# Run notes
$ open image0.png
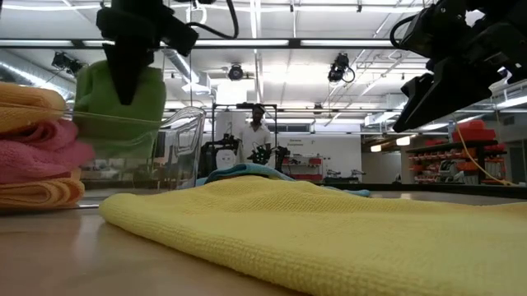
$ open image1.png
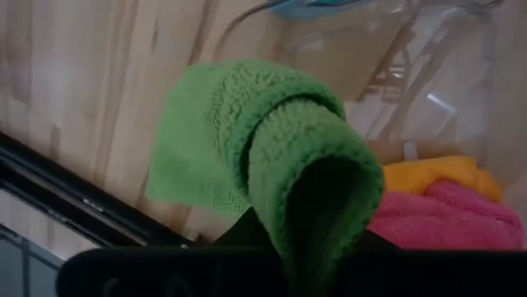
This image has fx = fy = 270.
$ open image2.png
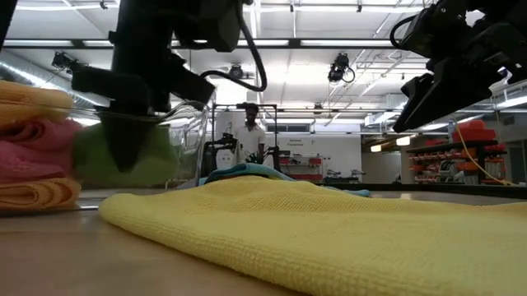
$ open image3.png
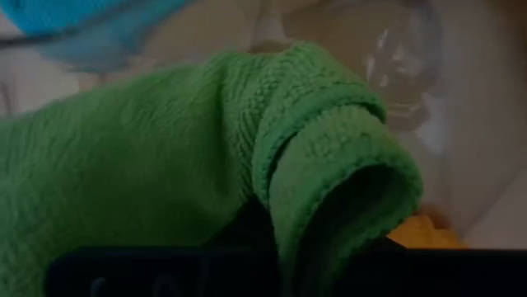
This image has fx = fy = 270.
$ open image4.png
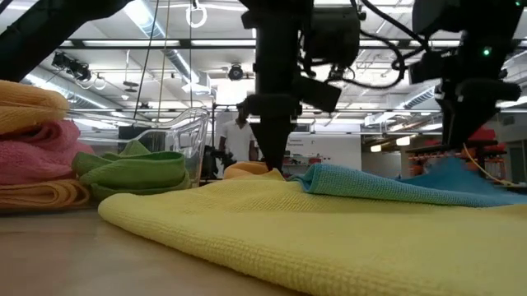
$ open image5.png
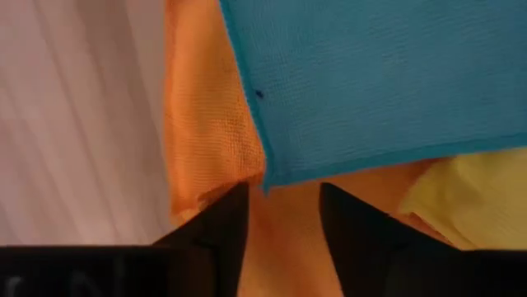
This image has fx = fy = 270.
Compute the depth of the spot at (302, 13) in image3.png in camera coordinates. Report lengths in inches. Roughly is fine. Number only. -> 4
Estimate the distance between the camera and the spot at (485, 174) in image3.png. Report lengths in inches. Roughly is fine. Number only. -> 5
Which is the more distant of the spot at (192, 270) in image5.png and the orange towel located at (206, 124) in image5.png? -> orange towel located at (206, 124) in image5.png
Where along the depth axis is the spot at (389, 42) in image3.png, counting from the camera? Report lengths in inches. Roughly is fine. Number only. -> 4
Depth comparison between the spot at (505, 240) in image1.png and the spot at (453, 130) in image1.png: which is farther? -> spot at (453, 130) in image1.png
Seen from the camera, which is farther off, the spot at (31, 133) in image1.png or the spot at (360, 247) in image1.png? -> spot at (31, 133) in image1.png
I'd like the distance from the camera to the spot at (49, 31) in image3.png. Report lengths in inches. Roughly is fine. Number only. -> 5
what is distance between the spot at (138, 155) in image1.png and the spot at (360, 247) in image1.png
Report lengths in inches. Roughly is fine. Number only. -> 11
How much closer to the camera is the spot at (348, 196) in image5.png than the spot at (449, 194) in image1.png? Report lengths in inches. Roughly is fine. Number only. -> 4
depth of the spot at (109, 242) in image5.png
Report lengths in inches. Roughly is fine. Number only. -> 7
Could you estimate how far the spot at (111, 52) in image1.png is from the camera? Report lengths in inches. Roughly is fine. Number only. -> 10
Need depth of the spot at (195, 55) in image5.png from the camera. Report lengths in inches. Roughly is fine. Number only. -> 4
